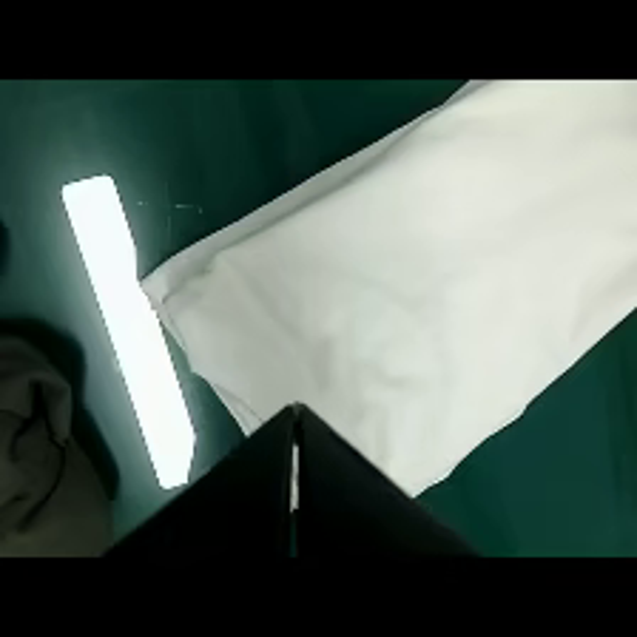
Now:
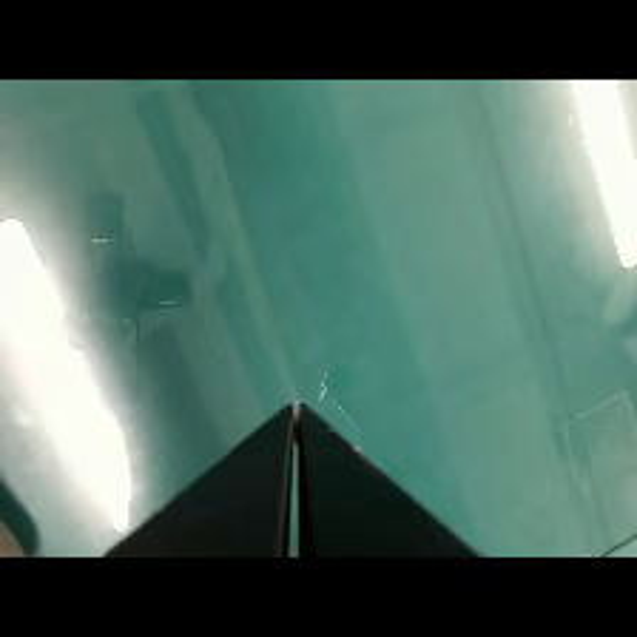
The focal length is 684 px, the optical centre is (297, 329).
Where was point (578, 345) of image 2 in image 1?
out of view
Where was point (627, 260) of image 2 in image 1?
out of view
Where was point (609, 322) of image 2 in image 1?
out of view
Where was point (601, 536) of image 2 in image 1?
out of view
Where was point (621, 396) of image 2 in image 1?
out of view
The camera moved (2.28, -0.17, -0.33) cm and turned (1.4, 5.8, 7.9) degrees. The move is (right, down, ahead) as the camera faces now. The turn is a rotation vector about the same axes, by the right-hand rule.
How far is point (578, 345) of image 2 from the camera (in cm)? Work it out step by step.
Match in image 1: out of view, so can't triangulate
Depth by eye ~ 49.8 cm
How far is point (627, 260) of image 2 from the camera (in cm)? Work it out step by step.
Match in image 1: out of view, so can't triangulate
Depth by eye ~ 49.9 cm
